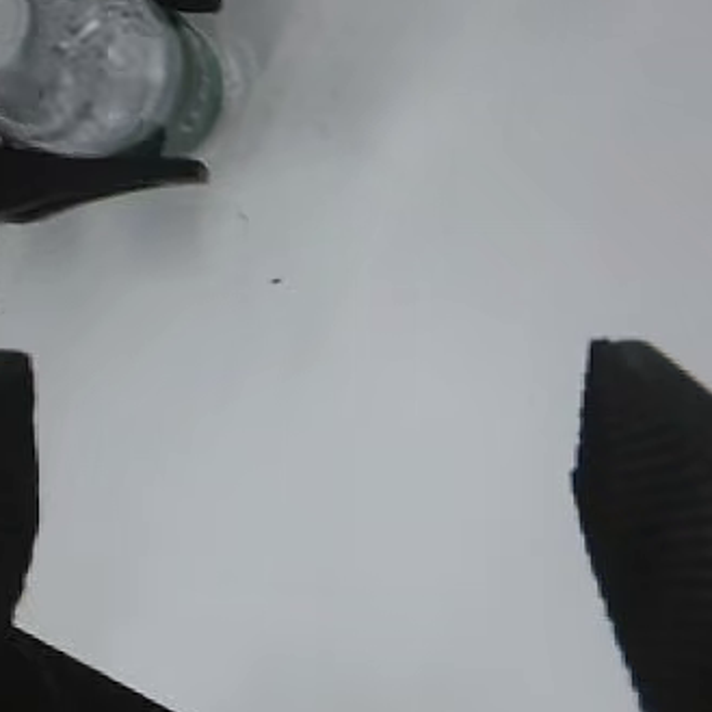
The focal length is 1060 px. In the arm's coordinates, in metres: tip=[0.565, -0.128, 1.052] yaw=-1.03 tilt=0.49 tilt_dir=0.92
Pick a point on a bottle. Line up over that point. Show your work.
Bottle: at (89, 59)
Going straight down, the gripper lands at: (440, 291)
Offset right in the picture ≈ -0.091 m
Offset up in the picture ≈ 0.071 m
Picture right, in the arm's axes = (cos(yaw), sin(yaw)) = (cos(-1.03), sin(-1.03)) = (0.515, -0.857)
Picture up, in the arm's axes = (-sin(yaw), cos(yaw)) = (0.857, 0.515)
Move = offset right × picture right + offset up × picture up = -0.091 × (0.515, -0.857) + 0.071 × (0.857, 0.515) = (0.014, 0.115) m
New position = tip + move = (0.565, -0.128) + (0.014, 0.115) = (0.579, -0.013) m
Distance to move = √(0.014² + 0.115²) = 0.116 m
Already lined up (within 0.02 m)? 0.116 ≥ 0.02, so no
